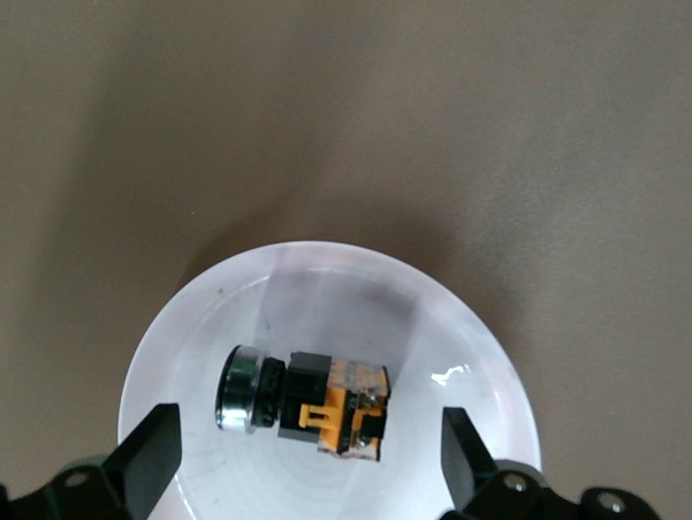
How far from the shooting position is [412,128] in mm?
196

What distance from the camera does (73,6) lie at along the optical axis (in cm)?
22.2

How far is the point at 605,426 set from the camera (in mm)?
189

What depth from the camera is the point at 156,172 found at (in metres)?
0.219

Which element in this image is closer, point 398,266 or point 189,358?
point 398,266

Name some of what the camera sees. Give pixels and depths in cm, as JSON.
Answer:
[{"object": "tiny orange switch", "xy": [319, 405], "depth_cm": 17.3}]

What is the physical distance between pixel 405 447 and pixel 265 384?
0.239ft

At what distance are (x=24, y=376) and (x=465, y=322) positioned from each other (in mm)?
233

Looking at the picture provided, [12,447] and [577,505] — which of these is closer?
[577,505]

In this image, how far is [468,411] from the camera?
192 mm

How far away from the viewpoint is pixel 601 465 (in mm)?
190

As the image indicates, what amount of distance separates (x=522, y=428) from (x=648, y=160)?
12.1cm

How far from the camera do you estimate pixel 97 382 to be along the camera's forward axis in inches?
9.11

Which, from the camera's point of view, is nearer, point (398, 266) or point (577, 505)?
point (577, 505)

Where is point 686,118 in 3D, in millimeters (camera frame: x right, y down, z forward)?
(137, -57, 177)

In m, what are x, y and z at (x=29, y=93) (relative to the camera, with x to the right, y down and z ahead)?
(-0.165, -0.087, 0.229)

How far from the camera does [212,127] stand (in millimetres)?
213

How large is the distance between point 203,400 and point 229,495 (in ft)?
0.157
